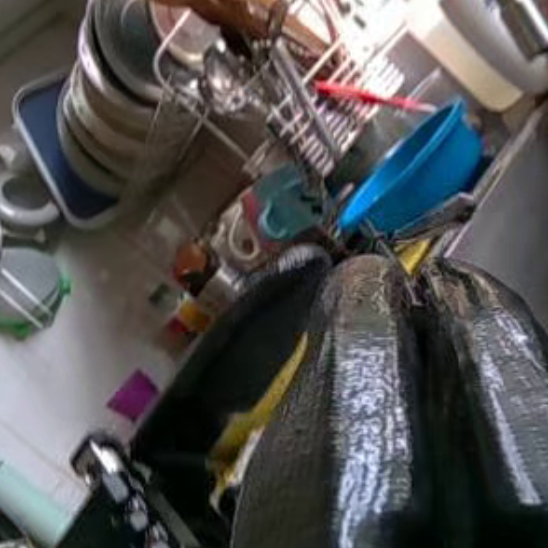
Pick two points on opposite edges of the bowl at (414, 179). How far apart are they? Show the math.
True size ≈ 12.3 cm
Endpoints: (367, 220), (472, 130)
Size in the image = √((472 − 367)² + (220 − 130)²) = 138 px
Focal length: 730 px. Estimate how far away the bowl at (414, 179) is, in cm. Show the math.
Depth = focal length × true size / size in the image = 730 × 12.3 / 138 = 65.1 cm
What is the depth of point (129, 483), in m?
0.182
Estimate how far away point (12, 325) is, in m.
1.068
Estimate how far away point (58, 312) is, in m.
1.109
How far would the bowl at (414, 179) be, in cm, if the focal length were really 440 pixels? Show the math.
Depth = focal length × true size / size in the image = 440 × 12.3 / 138 = 39.2 cm
